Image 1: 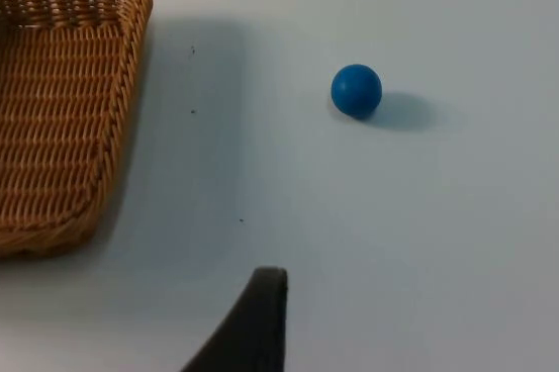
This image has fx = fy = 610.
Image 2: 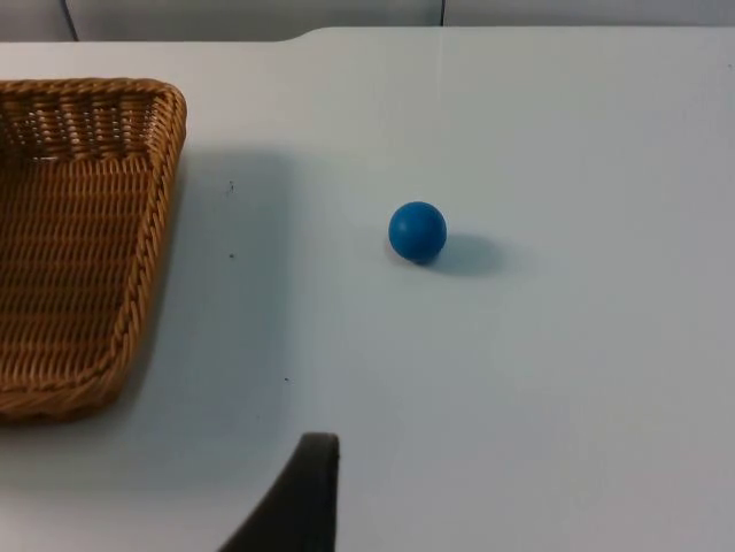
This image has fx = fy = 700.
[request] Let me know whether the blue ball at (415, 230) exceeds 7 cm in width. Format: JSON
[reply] {"value": false}
